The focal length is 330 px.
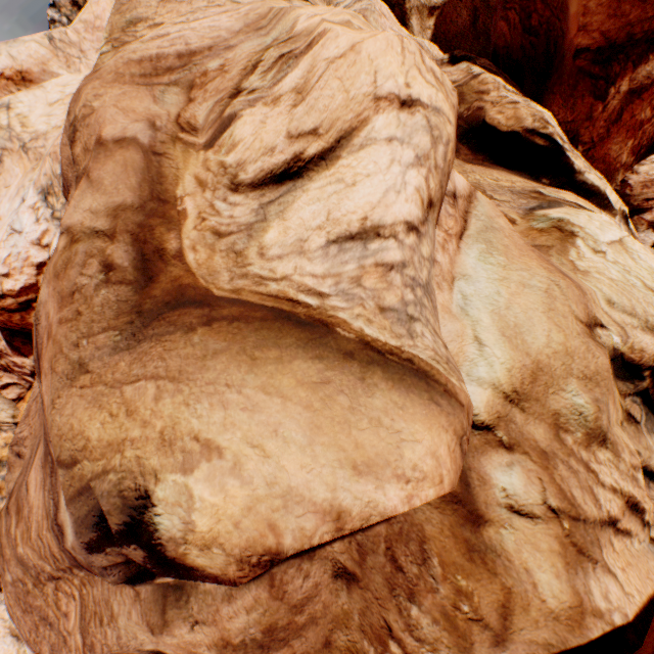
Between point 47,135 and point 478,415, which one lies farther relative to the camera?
point 47,135

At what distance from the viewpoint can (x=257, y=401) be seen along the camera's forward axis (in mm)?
3662

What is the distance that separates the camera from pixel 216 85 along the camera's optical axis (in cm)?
645

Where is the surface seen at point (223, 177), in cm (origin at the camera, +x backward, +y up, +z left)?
(-580, 266, 184)

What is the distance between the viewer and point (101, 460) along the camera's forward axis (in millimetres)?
4035

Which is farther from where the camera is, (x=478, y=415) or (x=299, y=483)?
(x=478, y=415)

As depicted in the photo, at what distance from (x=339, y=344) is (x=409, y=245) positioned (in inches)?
61.3

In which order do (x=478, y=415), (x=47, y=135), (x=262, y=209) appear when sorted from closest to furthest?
(x=478, y=415), (x=262, y=209), (x=47, y=135)

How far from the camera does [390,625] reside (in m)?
4.99

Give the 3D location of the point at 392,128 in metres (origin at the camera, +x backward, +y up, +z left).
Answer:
(-4.37, 2.66, -0.88)

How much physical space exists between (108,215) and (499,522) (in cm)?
796

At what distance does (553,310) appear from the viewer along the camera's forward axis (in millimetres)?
5082

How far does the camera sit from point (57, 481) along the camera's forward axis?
20.1 feet

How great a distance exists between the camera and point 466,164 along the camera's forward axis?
32.1 feet

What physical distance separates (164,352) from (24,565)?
680 cm

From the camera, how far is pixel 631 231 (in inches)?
409

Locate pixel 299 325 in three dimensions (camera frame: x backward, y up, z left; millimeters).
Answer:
(-4121, 19, 341)

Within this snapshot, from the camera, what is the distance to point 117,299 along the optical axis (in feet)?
17.7

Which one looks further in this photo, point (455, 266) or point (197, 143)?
point (197, 143)

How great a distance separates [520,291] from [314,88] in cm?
445

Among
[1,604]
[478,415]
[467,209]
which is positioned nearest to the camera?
[478,415]

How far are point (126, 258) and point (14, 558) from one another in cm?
704

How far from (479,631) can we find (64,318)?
803 centimetres
